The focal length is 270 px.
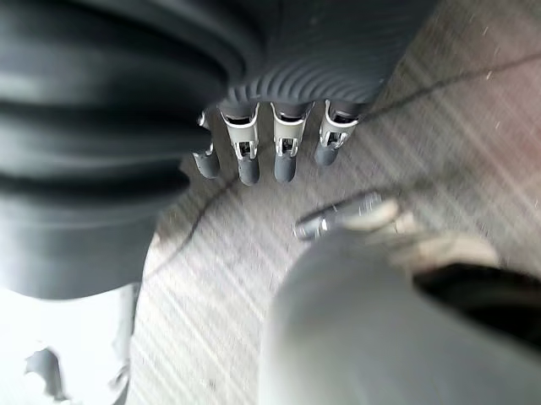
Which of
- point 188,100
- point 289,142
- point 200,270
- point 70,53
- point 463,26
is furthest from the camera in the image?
point 200,270

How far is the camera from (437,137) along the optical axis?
1.736 feet

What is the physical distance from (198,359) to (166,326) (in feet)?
0.427

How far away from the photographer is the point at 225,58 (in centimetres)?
6.0

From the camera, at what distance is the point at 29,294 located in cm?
6.4

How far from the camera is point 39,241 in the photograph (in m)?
0.060

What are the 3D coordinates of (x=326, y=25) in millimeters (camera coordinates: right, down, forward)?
(17, -47, 65)

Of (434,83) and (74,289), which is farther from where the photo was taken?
(434,83)

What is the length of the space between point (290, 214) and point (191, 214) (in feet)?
0.859

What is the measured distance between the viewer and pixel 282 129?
0.565 ft

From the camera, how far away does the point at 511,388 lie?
0.097 metres

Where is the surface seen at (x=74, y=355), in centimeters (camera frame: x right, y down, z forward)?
(-5.6, 4.3, 8.3)

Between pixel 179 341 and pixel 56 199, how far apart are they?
32.77 inches

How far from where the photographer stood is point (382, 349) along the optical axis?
13.6cm

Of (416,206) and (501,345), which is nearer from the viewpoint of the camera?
(501,345)

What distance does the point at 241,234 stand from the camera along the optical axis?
0.673 meters

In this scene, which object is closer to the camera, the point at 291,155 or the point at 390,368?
the point at 390,368

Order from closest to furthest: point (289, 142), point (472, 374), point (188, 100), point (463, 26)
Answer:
point (188, 100)
point (472, 374)
point (289, 142)
point (463, 26)

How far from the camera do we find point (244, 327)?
71.3cm

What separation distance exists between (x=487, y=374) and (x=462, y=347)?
0.047 feet

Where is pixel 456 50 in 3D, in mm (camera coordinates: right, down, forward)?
(381, -319, 499)

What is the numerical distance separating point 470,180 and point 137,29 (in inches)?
25.79

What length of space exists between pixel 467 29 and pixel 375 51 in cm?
62.9
